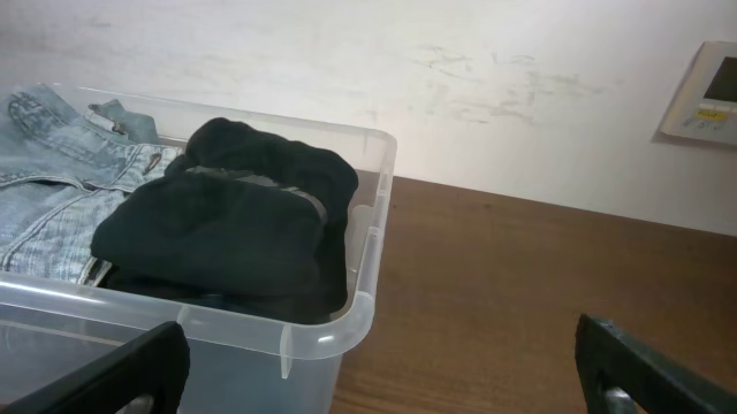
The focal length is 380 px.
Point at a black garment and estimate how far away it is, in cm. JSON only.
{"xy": [221, 243], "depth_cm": 18.8}
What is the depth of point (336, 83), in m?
0.58
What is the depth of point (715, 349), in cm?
36.2
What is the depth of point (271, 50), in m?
0.58
